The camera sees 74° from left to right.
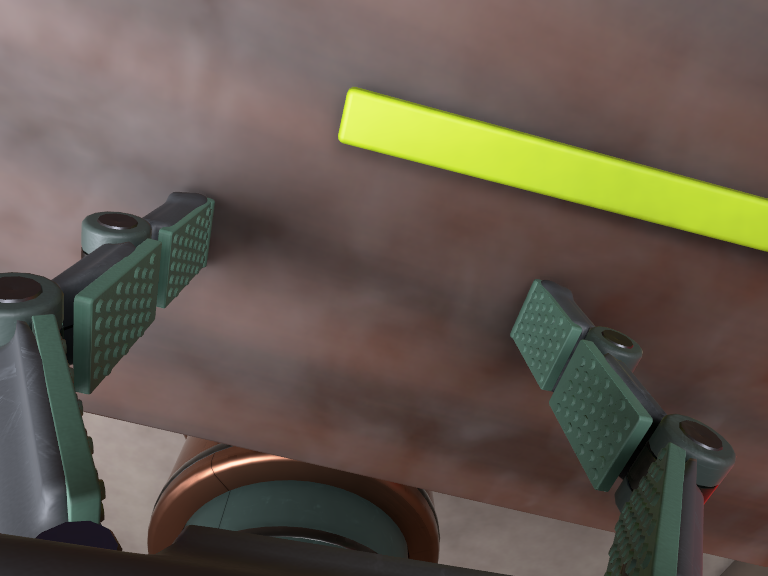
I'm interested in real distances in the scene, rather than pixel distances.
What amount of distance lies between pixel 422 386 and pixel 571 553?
56.77 inches

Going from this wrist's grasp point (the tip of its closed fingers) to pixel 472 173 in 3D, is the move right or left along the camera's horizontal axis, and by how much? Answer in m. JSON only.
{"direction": "right", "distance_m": 0.031}

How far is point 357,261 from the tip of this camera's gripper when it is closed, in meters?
0.012

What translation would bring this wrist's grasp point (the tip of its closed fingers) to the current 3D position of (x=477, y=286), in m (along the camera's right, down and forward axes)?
(0.037, 0.001, 0.012)

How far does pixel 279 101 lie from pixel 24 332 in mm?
97

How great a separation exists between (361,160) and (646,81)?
89 mm

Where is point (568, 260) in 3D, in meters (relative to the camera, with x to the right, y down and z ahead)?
(0.065, -0.010, 0.179)

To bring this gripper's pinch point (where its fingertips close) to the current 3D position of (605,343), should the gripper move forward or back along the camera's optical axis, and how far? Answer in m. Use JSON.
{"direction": "back", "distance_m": 0.025}

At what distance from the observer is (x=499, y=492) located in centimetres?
22.9

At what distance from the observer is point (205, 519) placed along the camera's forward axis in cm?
58.4

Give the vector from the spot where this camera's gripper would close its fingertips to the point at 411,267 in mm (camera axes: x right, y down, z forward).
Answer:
(14, -5, 9)

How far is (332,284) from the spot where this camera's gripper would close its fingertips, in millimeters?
18

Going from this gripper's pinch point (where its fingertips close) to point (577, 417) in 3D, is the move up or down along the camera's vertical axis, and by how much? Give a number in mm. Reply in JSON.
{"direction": "down", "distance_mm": 37}

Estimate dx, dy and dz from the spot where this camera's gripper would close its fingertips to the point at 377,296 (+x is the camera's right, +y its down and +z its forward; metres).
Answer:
(0.002, 0.005, 0.013)

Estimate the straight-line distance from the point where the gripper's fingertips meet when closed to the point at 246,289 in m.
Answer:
0.046

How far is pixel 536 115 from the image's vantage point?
15.7cm

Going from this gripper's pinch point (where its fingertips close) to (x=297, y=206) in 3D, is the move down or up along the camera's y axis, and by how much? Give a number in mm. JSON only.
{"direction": "up", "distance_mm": 25}

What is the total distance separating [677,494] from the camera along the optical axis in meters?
0.095

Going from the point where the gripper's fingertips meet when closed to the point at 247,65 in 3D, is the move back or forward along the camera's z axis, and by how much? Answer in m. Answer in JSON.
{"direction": "back", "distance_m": 0.021}

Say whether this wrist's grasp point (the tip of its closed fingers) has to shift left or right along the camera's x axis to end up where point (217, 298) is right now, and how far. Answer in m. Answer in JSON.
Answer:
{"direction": "left", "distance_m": 0.056}
